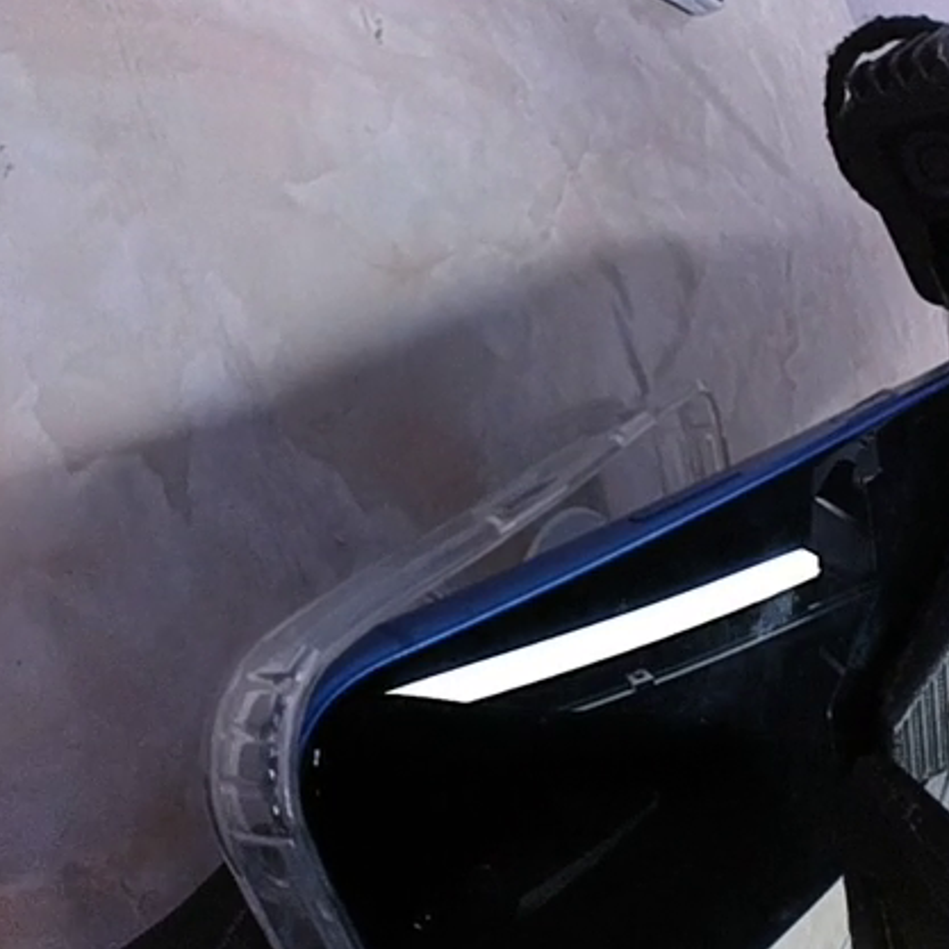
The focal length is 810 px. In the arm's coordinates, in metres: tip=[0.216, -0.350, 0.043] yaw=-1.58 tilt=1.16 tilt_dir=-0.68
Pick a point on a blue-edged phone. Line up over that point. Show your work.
Blue-edged phone: at (615, 779)
Where the gripper would land: (604, 810)
Offset right in the image ≈ -0.014 m
Offset up in the image ≈ 0.006 m
Image right, in the arm's axes = (cos(yaw), sin(yaw)) = (cos(-1.58), sin(-1.58)) = (-0.009, -1.000)
Image up, in the arm's axes = (-sin(yaw), cos(yaw)) = (1.000, -0.009)
Move = offset right * image right + offset up * image up = -0.014 * (-0.009, -1.000) + 0.006 * (1.000, -0.009) = (0.006, 0.014) m
Target = tip + move = (0.216, -0.350) + (0.006, 0.014) = (0.222, -0.336) m
Length of the move = sqrt(0.006^2 + 0.014^2) = 0.015 m
Lined up before the move (within 0.02 m)? 0.015 < 0.02, so yes
